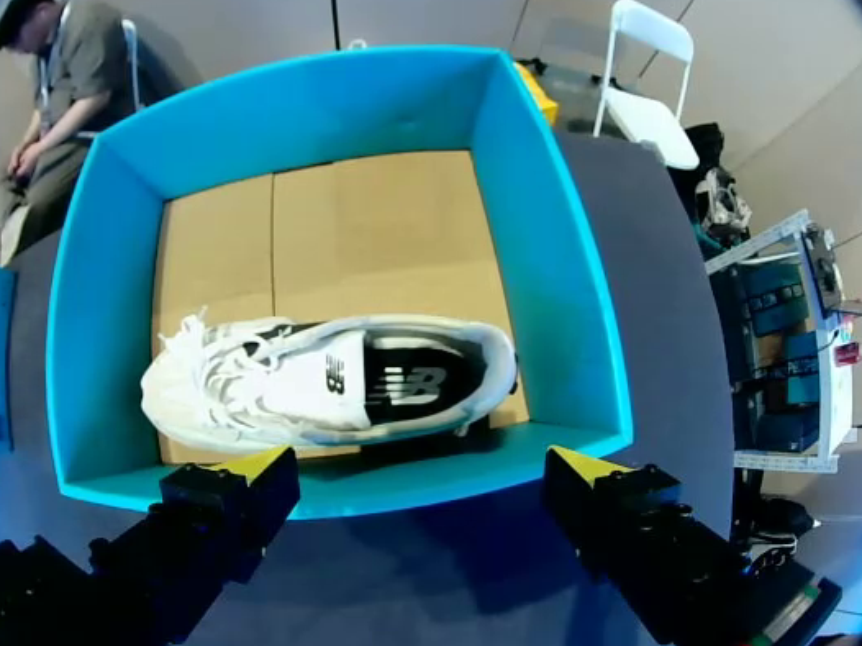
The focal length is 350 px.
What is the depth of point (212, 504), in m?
0.06
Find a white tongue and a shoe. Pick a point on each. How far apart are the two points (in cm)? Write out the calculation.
White tongue: at (317, 386), depth ≈ 18.1 cm
Shoe: at (359, 381), depth ≈ 17.6 cm
Gap across the image ≈ 2.5 cm
Depth gap = 18.1 - 17.6 = 0.5 cm
Total distance = √(gap across the image² + depth gap²) = √(2.5² + 0.5²) = 2.5 cm
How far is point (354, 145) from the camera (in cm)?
30.4
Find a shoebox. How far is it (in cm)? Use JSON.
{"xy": [377, 143], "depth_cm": 30.8}
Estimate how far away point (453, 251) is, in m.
0.31
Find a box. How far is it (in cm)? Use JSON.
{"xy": [320, 110], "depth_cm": 24.8}
